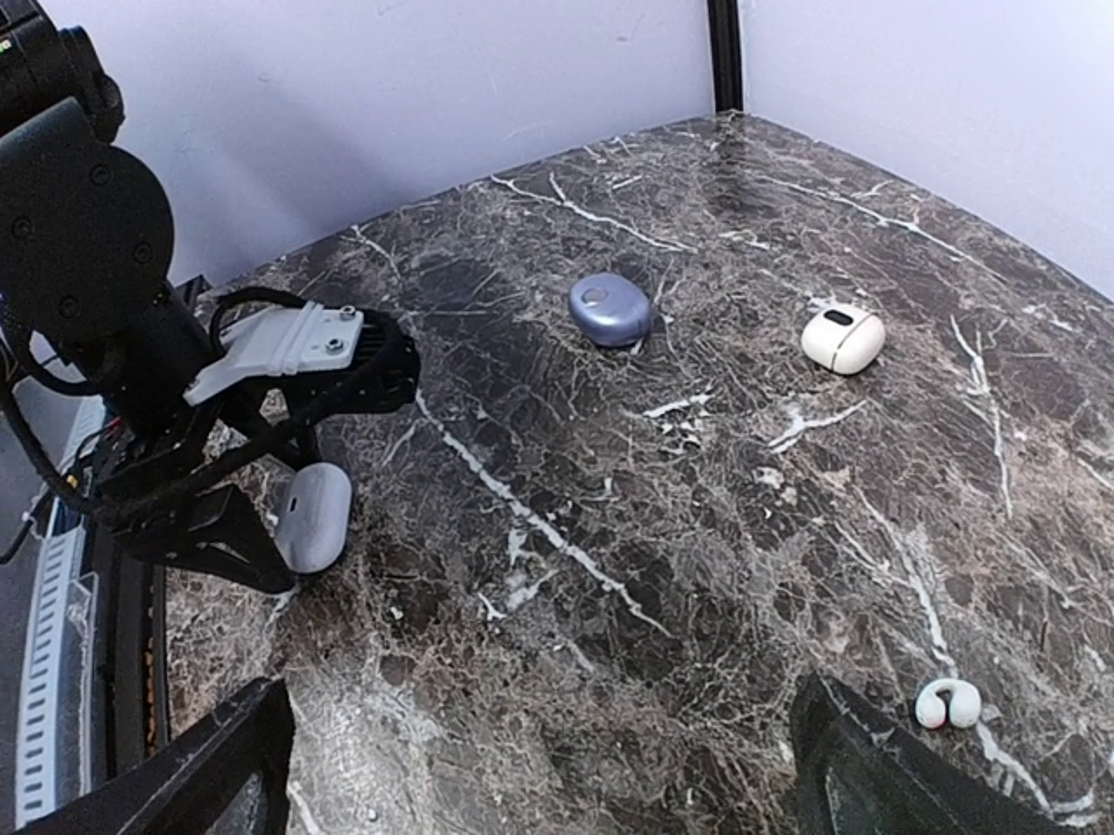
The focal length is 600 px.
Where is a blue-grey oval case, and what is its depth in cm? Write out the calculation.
Position in the image: (613, 312)
Endpoints: (570, 310), (651, 310)
Apparent span = 651 - 570 = 81 px
Actual span ≈ 5.2 cm
Distance from the camera = focal length * actual span / apparent span = 600 * 5.2 / 81 = 38.5 cm
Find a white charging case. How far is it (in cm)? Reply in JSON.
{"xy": [845, 334], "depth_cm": 31.3}
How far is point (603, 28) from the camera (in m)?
0.622
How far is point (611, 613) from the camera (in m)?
0.249
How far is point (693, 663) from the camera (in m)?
0.225
